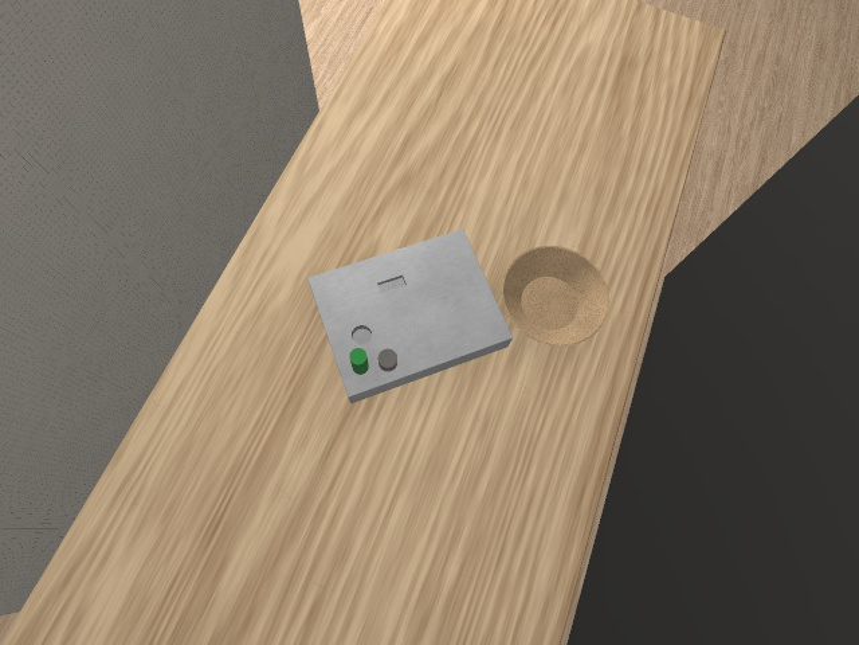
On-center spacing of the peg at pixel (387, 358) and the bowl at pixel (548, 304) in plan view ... 21.2 cm
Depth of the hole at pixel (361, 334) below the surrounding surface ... 1.2 cm
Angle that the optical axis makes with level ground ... 69 deg
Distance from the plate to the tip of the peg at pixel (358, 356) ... 3.9 cm
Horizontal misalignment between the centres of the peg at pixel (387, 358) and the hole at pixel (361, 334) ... 4.4 cm
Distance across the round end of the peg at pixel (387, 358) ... 2.1 cm
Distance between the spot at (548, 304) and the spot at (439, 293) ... 13.7 cm
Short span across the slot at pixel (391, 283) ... 1.3 cm
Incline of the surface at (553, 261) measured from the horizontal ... 44 deg
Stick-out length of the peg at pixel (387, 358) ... 1.7 cm
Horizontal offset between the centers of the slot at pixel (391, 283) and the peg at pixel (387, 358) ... 9.5 cm
